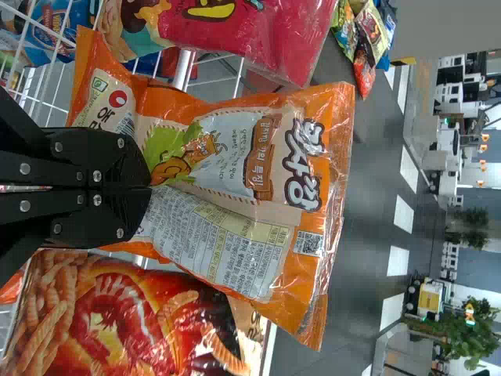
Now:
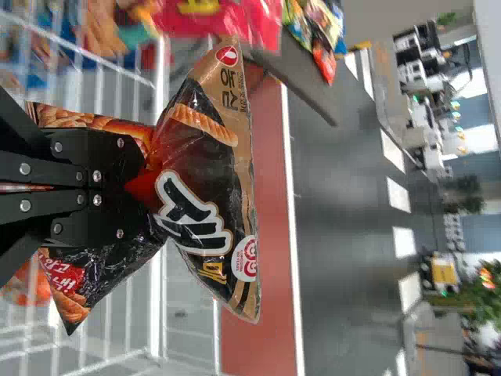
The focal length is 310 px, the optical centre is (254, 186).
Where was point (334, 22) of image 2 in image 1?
[384, 34]
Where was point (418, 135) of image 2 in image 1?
[439, 158]
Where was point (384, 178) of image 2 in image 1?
[394, 194]
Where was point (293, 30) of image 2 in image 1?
[339, 37]
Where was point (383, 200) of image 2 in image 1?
[388, 216]
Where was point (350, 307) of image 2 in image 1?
[329, 315]
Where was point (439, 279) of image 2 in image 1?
[423, 304]
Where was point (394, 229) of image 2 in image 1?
[392, 246]
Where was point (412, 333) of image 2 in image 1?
[383, 351]
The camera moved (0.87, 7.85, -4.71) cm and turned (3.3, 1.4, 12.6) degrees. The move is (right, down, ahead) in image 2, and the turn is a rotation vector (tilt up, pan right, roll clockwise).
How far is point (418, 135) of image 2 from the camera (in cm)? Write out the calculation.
Match in image 1: (439, 158)
Lens distortion: small
Without the rotation = (439, 158) rotated by (-3.3, -1.4, -12.6) degrees = (419, 138)
Parallax in y = 138 − 135 = 3 px, too small to triangulate
Depth ≈ 698.6 cm
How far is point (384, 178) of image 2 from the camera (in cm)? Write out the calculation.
Match in image 1: (394, 194)
Lens distortion: small
Without the rotation = (394, 194) rotated by (-3.3, -1.4, -12.6) degrees = (385, 182)
Parallax in y = 182 − 178 = 4 px, too small to triangulate
Depth ≈ 532.2 cm
